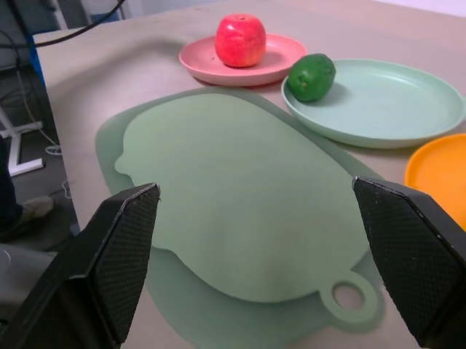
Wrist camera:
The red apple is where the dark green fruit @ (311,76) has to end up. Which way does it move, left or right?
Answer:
left
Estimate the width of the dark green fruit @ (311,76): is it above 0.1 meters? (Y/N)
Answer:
N
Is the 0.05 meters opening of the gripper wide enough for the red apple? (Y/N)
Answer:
N
